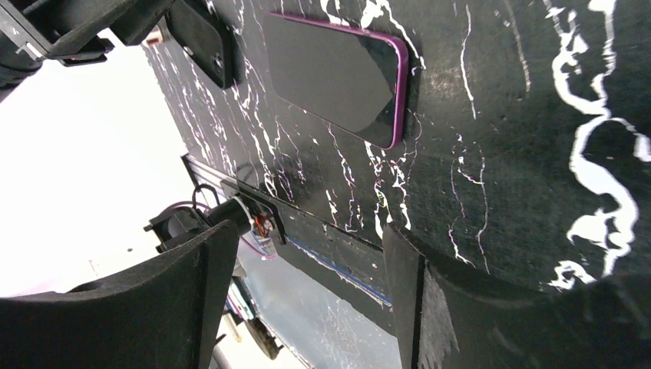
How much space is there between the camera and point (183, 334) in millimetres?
91

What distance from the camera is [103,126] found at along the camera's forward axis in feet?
2.138

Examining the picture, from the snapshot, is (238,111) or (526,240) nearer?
(526,240)

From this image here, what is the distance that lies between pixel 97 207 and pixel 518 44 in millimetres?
778

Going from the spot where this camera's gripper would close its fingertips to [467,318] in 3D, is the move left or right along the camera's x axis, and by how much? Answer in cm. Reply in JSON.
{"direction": "right", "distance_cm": 3.5}

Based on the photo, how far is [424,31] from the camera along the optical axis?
173 mm

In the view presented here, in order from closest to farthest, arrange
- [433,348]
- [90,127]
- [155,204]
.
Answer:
1. [433,348]
2. [90,127]
3. [155,204]

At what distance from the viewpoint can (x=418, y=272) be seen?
9.4 centimetres

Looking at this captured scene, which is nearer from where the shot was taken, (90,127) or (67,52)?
(67,52)

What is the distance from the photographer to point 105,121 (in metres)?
0.652

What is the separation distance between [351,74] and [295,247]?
1.012 feet

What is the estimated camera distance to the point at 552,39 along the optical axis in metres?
0.132

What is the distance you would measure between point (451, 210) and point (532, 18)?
0.117 meters

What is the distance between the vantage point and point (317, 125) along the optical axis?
0.958ft

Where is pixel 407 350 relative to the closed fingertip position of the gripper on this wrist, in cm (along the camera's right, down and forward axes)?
(3.4, 3.5, -4.3)

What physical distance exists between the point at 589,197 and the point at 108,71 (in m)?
0.759

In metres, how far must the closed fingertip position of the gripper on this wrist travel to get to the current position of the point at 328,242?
0.246

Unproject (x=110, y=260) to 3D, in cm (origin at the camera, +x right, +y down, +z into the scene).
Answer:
(-28.1, 9.5, 43.0)

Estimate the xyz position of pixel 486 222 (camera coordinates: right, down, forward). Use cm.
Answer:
(9.7, 2.1, 20.0)

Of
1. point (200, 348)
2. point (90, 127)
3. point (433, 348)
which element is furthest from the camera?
point (90, 127)

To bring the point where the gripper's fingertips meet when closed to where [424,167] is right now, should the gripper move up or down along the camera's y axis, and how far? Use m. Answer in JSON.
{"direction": "up", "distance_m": 0.031}

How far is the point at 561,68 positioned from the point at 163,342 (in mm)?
170

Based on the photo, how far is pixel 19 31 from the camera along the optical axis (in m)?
0.199

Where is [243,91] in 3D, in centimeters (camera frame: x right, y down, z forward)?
(-9.3, -10.8, 37.5)

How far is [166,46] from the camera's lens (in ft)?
1.682

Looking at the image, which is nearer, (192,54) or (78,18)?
(78,18)

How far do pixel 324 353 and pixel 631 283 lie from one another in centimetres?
67.9
